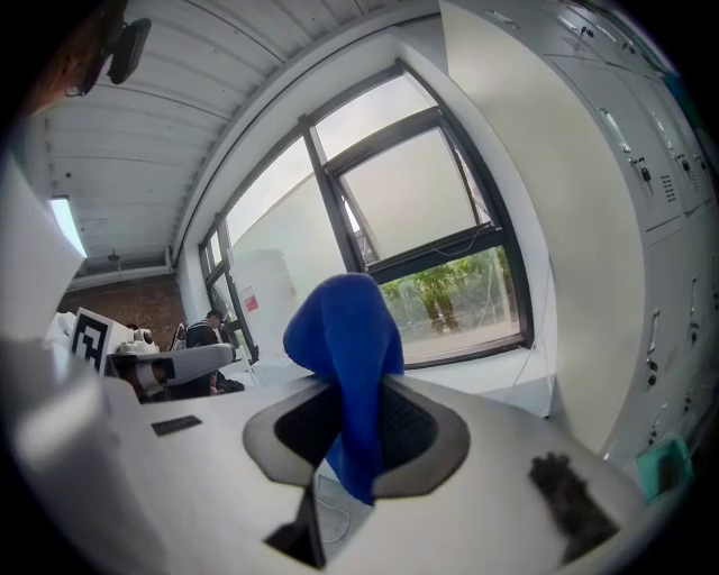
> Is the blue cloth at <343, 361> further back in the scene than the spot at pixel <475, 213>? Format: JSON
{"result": false}
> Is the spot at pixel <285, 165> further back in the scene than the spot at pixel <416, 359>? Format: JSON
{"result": true}
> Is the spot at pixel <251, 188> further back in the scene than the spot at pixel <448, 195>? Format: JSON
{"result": true}
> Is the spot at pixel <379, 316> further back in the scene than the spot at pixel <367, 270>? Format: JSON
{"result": false}
